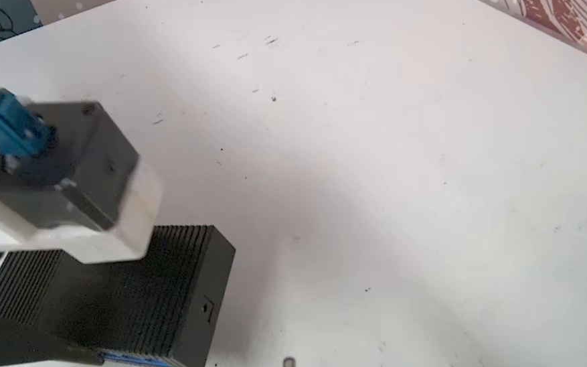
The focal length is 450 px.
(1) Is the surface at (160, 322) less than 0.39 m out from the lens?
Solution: yes
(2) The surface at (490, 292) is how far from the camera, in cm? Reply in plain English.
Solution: Along the camera's viewing axis, the surface at (490, 292) is 26.8 cm out.
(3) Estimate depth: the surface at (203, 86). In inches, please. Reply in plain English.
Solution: The depth of the surface at (203, 86) is 17.8 in.
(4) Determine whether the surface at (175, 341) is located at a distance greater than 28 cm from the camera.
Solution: no
